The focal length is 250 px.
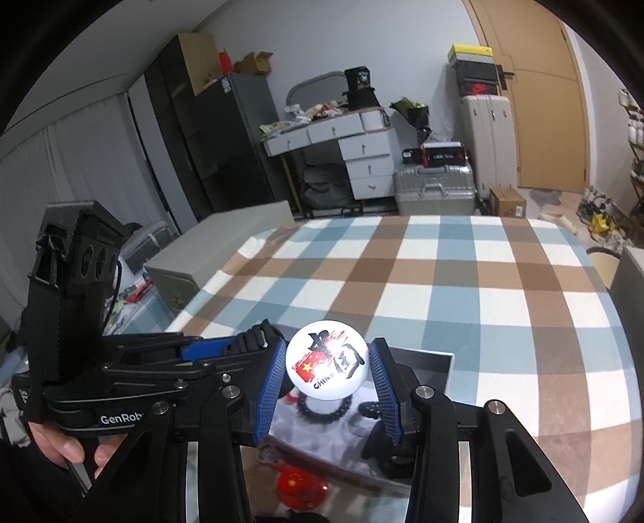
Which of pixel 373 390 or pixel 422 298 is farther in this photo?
pixel 422 298

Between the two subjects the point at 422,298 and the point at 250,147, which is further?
the point at 250,147

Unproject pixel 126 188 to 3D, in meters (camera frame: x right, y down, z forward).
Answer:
(-2.686, -1.214, 2.303)

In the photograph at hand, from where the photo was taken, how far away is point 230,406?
6.8 cm

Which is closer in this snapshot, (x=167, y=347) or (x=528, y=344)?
(x=167, y=347)

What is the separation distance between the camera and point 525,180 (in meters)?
1.437

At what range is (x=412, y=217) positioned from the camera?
48.5 centimetres

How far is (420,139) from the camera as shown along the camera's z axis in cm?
154.0

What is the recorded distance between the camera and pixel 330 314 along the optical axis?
318mm

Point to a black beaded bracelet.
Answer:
(324, 410)

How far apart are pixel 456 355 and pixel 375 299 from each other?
132mm

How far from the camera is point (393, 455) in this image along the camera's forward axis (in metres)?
0.133

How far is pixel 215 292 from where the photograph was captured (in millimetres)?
451

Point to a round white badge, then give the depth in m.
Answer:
(326, 362), 0.116 m

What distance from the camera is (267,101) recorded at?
1.760 metres

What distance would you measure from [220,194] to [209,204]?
26.8 cm

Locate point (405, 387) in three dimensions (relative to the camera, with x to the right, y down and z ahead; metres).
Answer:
(0.027, 0.039, 0.080)

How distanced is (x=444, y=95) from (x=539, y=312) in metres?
1.915

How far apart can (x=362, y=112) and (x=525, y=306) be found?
1546 mm
